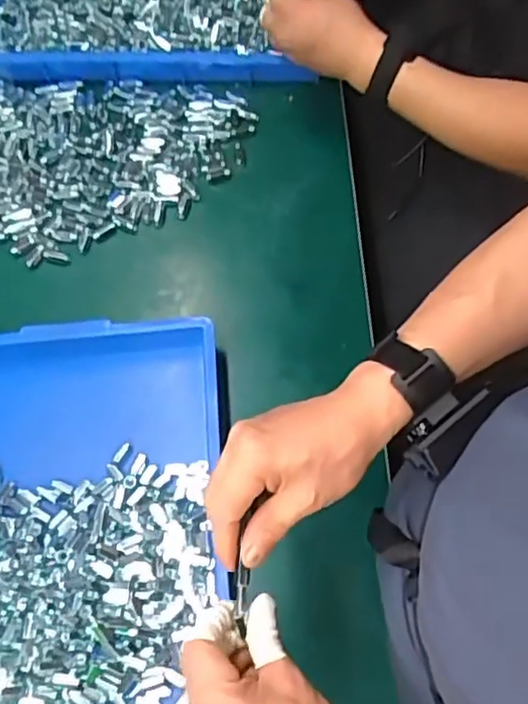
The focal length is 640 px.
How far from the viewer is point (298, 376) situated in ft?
2.221

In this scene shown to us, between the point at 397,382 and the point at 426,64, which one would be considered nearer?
the point at 397,382

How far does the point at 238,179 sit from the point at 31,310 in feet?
0.892

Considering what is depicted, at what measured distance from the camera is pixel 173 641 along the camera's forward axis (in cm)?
56.4

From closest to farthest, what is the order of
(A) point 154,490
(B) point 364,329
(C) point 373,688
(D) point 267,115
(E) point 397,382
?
(E) point 397,382, (C) point 373,688, (A) point 154,490, (B) point 364,329, (D) point 267,115

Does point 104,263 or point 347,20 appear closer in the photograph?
point 347,20

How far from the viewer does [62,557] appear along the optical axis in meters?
0.591

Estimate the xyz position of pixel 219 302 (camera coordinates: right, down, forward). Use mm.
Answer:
(-47, -53, 705)

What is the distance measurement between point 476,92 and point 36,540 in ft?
1.953

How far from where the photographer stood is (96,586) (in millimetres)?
575

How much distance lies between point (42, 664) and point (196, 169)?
534mm

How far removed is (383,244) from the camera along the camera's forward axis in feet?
2.676

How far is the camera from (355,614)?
57.7 centimetres

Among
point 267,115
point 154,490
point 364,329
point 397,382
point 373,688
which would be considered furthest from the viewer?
point 267,115

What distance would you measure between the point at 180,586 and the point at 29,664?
14.0 centimetres

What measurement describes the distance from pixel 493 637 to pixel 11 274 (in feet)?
1.969

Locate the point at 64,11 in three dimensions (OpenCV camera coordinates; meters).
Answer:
(-0.239, -0.409, 0.814)

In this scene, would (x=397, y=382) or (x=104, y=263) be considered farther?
(x=104, y=263)

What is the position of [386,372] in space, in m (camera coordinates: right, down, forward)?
(0.079, 0.013, 0.412)

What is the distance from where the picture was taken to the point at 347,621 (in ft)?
1.881

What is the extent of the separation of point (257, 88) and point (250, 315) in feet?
0.948

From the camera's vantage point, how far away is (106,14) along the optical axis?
81.2cm

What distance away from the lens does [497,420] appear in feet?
1.268
